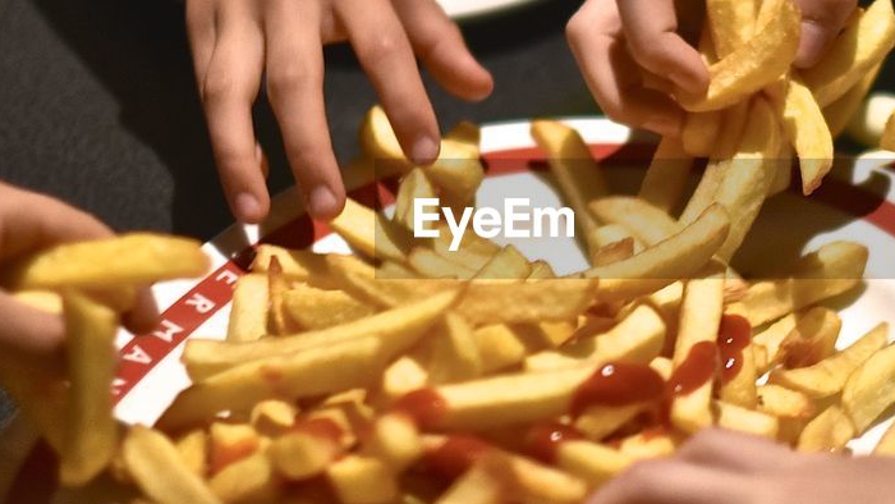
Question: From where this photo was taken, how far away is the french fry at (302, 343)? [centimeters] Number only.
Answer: 54.8

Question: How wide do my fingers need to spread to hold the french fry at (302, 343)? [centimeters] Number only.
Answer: 1.3

